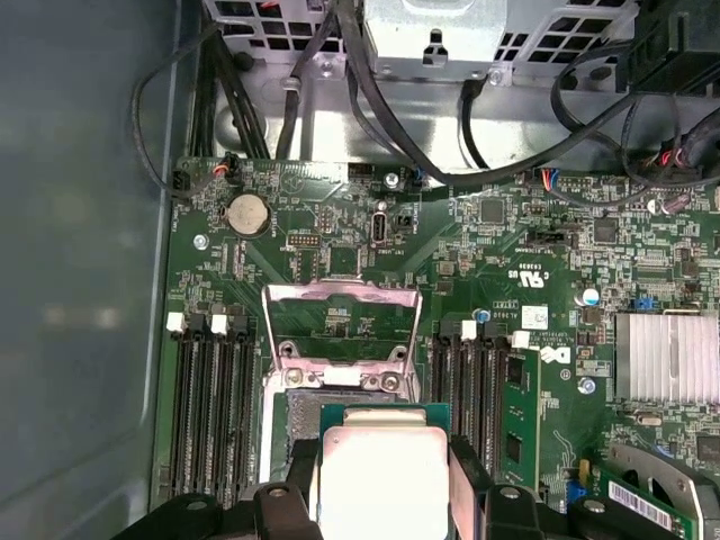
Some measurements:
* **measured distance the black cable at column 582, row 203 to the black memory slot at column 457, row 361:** 0.10 m
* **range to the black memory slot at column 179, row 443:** 0.21 m
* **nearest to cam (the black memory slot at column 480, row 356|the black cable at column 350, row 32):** The black cable
